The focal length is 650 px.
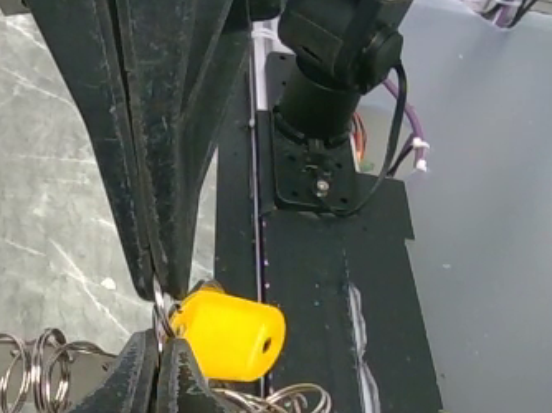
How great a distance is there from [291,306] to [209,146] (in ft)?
0.99

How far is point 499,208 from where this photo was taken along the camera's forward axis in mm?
579

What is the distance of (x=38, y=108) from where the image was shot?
1.734 feet

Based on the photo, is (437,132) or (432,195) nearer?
(432,195)

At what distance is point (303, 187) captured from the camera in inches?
20.68

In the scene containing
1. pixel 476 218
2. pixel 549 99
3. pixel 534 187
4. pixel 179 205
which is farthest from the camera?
pixel 549 99

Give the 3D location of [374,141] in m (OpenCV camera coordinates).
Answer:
(0.086, -0.057, 0.606)

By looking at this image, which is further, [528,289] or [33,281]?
[528,289]

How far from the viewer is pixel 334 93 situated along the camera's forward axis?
20.89 inches

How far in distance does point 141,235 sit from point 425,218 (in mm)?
434

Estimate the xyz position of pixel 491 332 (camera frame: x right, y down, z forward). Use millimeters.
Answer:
(154, 92, 482)

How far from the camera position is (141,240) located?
0.459ft

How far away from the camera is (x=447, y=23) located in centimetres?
77.8

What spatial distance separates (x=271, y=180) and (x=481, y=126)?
241 millimetres

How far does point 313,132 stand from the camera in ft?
1.83

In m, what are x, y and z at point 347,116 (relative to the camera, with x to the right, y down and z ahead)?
(0.057, -0.073, 0.555)

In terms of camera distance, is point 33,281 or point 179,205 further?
point 33,281

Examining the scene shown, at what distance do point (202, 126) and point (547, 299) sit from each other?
0.43 metres

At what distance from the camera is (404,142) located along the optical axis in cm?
61.1

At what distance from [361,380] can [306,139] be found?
219 millimetres

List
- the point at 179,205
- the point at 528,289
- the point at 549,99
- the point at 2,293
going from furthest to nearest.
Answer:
the point at 549,99 > the point at 528,289 > the point at 2,293 > the point at 179,205

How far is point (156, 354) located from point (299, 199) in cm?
39.3

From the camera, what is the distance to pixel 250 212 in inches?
20.10
